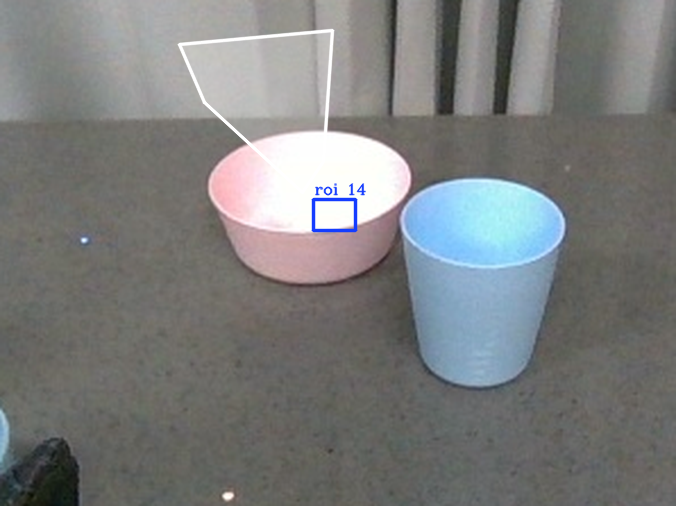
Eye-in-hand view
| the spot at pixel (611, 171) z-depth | 63.2cm |
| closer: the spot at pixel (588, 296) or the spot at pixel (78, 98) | the spot at pixel (588, 296) |
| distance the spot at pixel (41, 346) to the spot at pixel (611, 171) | 39.4cm |
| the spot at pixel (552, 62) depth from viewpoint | 68.4cm |
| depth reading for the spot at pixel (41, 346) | 48.8cm |
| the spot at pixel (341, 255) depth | 50.8cm |
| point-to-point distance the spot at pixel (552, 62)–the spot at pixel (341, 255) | 28.1cm |
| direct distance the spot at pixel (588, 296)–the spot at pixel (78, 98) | 44.2cm |
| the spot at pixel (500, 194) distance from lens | 45.3cm |
